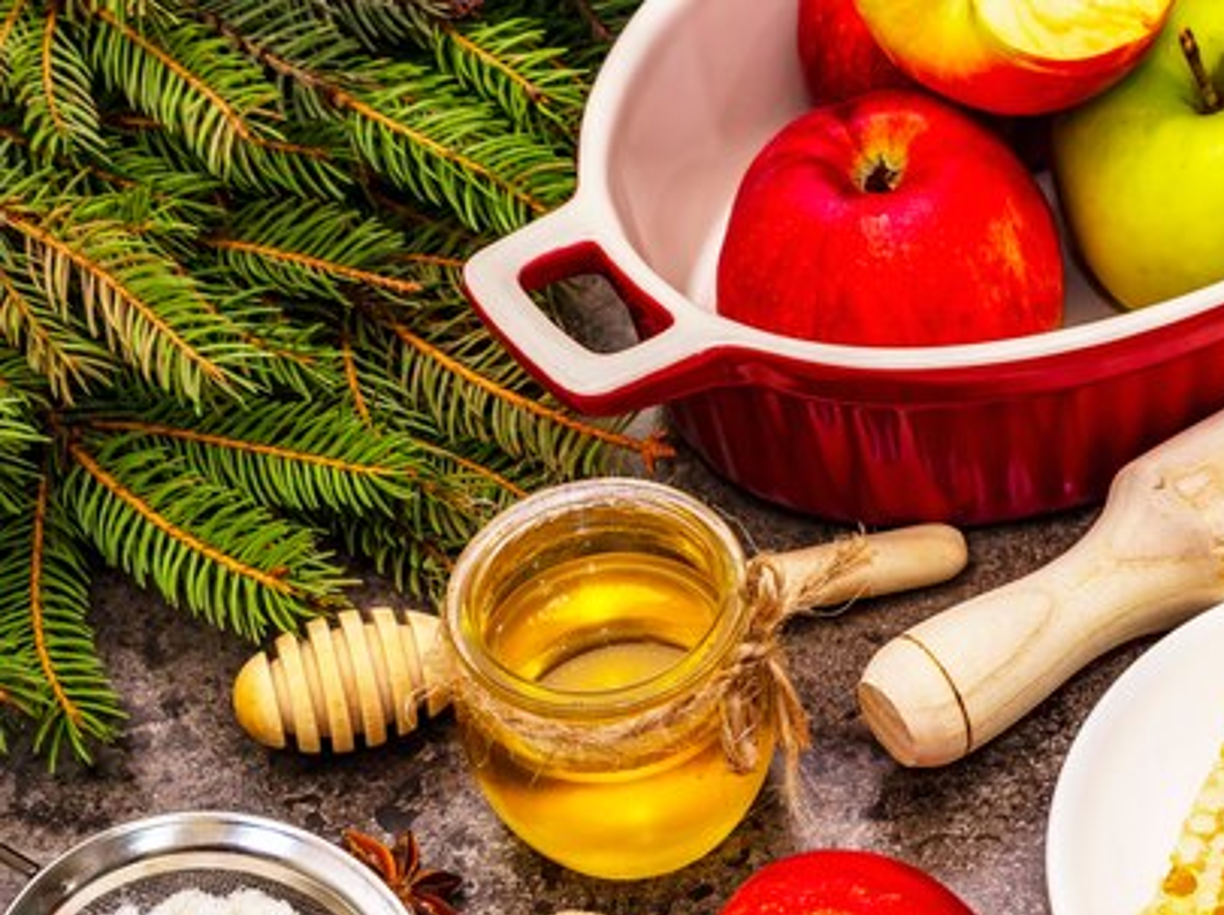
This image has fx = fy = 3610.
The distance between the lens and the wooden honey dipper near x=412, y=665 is 0.835 metres.
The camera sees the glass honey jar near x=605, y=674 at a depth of 0.816 metres.
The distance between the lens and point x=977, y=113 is 0.886 metres.
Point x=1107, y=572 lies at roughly 0.838 metres from the camera.
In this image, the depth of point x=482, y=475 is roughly 0.868 metres.
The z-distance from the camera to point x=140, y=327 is 0.825 metres.
